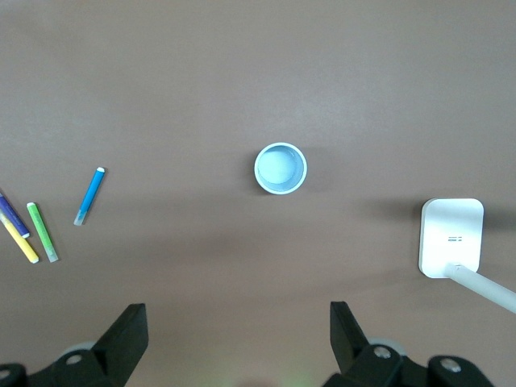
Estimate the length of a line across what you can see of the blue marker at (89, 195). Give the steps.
True size: about 13.6 cm
Opposite edges: (77, 225), (102, 167)
Apparent size = sqrt((102 - 77)^2 + (225 - 167)^2) = 63 px
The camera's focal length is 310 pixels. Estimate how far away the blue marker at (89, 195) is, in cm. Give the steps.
Depth = focal length * true size / apparent size = 310 * 13.6 / 63 = 66.9 cm
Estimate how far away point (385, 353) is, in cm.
10.3
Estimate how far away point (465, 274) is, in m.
0.588
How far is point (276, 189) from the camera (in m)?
0.571
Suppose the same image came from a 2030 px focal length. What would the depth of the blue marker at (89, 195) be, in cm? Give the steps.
Depth = focal length * true size / apparent size = 2030 * 13.6 / 63 = 438.2 cm
